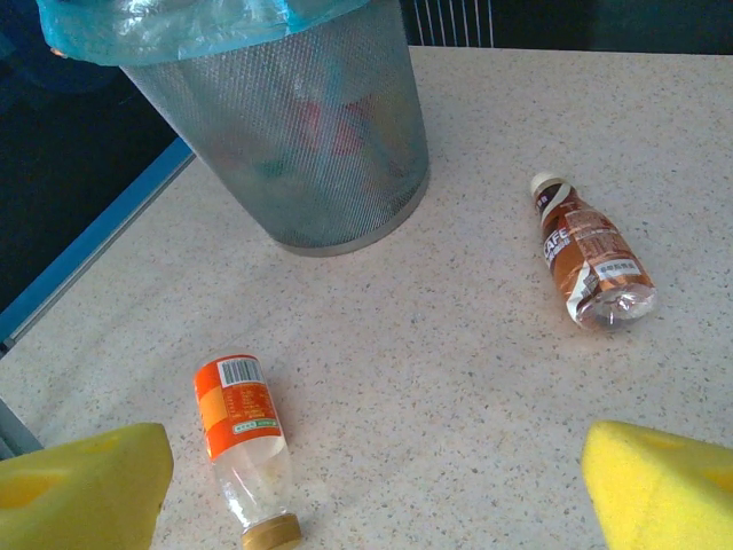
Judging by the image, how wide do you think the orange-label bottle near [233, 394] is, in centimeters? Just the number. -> 5.5
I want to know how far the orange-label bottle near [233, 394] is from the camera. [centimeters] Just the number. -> 34.9
